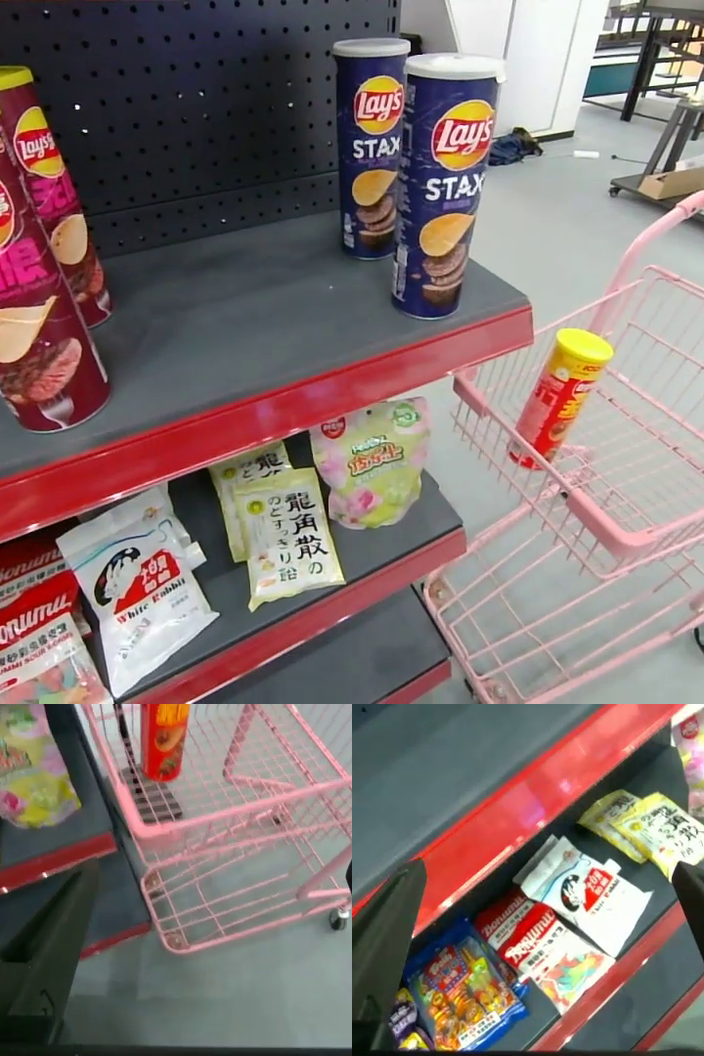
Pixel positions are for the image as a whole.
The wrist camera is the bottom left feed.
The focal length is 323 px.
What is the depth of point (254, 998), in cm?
98.9
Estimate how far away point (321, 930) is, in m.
1.082
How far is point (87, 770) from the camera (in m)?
0.649
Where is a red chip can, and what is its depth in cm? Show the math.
Position in the image: (164, 738)
Edges: (142, 743), (184, 743)
Size in the image = 184 - 142 = 42 px
Physical size: about 6.1 cm
Distance from the camera = focal length * physical size / size in the image = 323 * 6.1 / 42 = 46.9 cm
